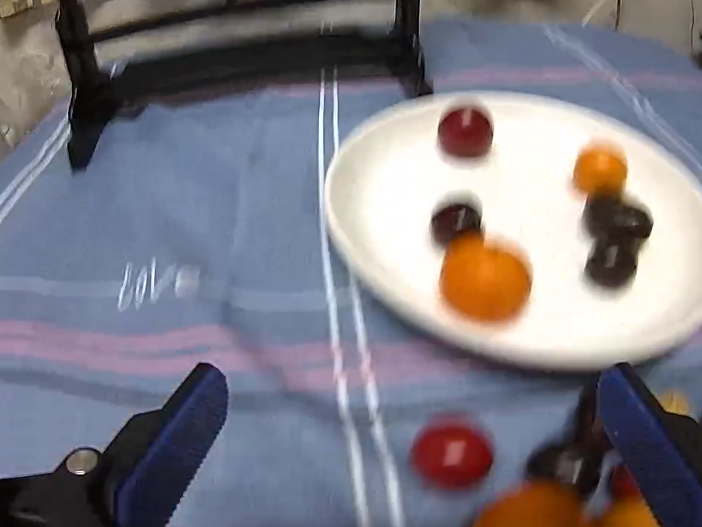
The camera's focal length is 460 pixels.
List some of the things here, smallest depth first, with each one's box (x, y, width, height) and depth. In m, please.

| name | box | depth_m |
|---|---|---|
| red fruit | [608, 464, 34, 35] | 0.152 |
| dark purple fruit | [527, 442, 78, 57] | 0.155 |
| red fruit | [411, 420, 83, 70] | 0.160 |
| orange fruit | [440, 234, 91, 88] | 0.209 |
| dark purple fruit | [585, 240, 53, 49] | 0.234 |
| dark purple fruit | [432, 200, 50, 47] | 0.254 |
| dark purple fruit | [583, 194, 70, 47] | 0.265 |
| orange fruit | [573, 144, 55, 51] | 0.302 |
| red fruit | [438, 106, 55, 52] | 0.322 |

